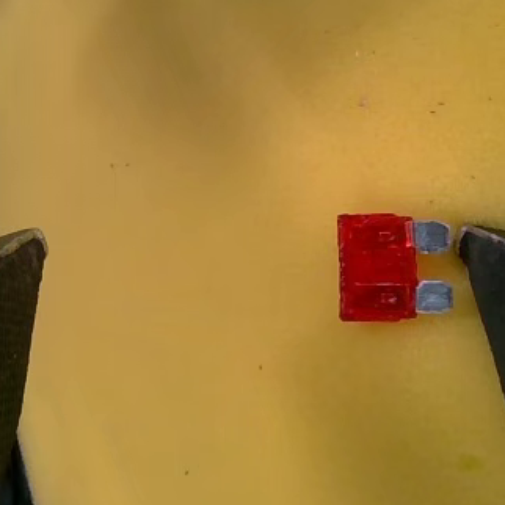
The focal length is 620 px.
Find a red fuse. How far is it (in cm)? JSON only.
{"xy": [381, 287], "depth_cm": 10.3}
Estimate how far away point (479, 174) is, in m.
0.098
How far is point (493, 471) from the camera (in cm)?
9.2
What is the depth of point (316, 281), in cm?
11.8
